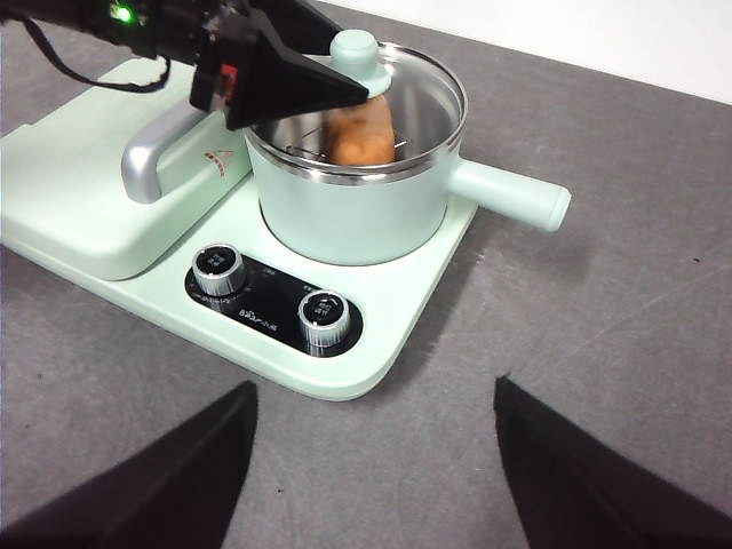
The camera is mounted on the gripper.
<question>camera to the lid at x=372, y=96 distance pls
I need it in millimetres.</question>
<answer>339 mm.</answer>
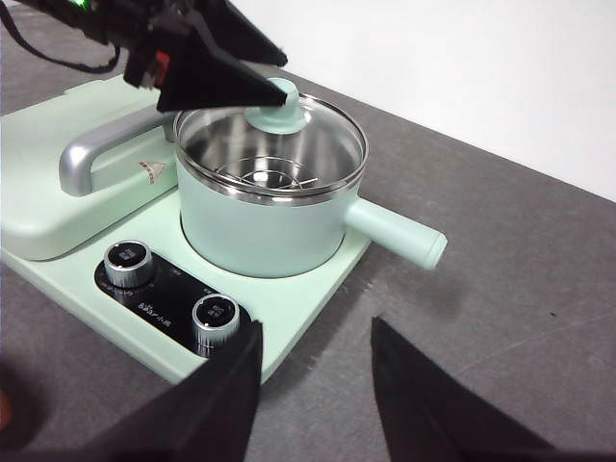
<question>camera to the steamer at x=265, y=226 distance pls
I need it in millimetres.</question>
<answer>323 mm.</answer>
